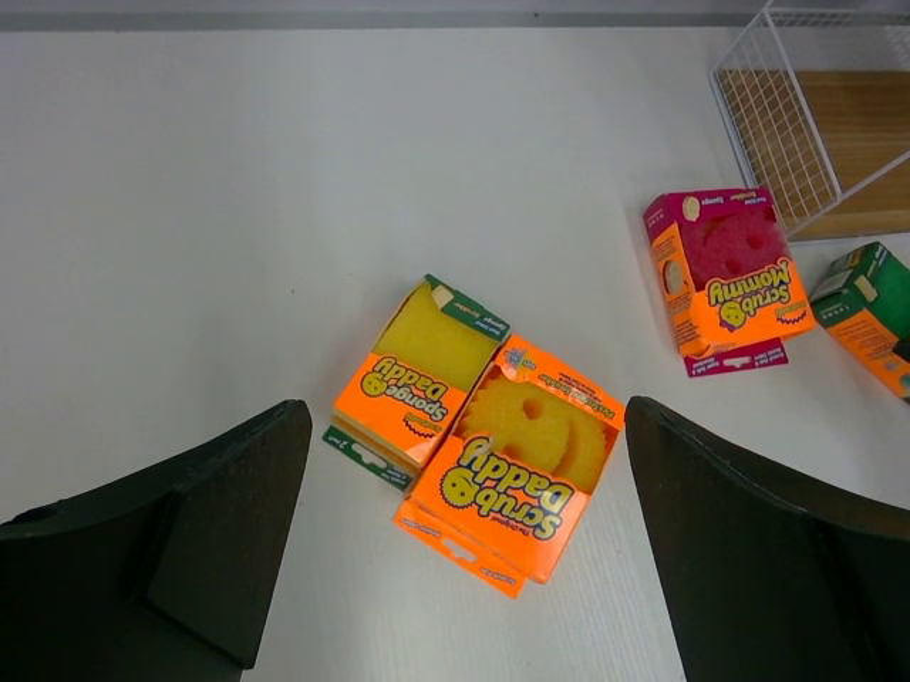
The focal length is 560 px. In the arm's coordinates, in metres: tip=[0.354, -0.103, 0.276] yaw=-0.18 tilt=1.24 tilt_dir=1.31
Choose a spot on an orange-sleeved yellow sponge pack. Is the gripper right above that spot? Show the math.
Orange-sleeved yellow sponge pack: at (395, 411)
Spot straight below the gripper: (394, 497)
Gap right in the picture ≈ -0.005 m
Gap up in the picture ≈ 0.049 m
Picture right, in the arm's axes = (cos(yaw), sin(yaw)) = (cos(-0.18), sin(-0.18)) = (0.984, -0.179)
Picture up, in the arm's axes = (-sin(yaw), cos(yaw)) = (0.179, 0.984)
Move = gap right × picture right + gap up × picture up = -0.005 × (0.984, -0.179) + 0.049 × (0.179, 0.984) = (0.004, 0.049) m
Goal = tip + move = (0.354, -0.103) + (0.004, 0.049) = (0.358, -0.054) m
Length of the move = √(0.004² + 0.049²) = 0.049 m
Lined up (within 0.02 m)? 0.049 ≥ 0.02, so no
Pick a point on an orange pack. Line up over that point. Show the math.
Orange pack: at (498, 503)
Spot straight below the gripper: (394, 497)
Gap right in the picture ≈ 0.063 m
Gap up in the picture ≈ -0.007 m
Picture right, in the arm's axes = (cos(yaw), sin(yaw)) = (cos(-0.18), sin(-0.18)) = (0.984, -0.179)
Picture up, in the arm's axes = (-sin(yaw), cos(yaw)) = (0.179, 0.984)
Move = gap right × picture right + gap up × picture up = 0.063 × (0.984, -0.179) + (-0.007) × (0.179, 0.984) = (0.061, -0.018) m
Goal = tip + move = (0.354, -0.103) + (0.061, -0.018) = (0.415, -0.121) m
Length of the move = √(0.061² + (-0.018)²) = 0.064 m
Lined up before the move (within 0.02 m)? 0.064 ≥ 0.02, so no
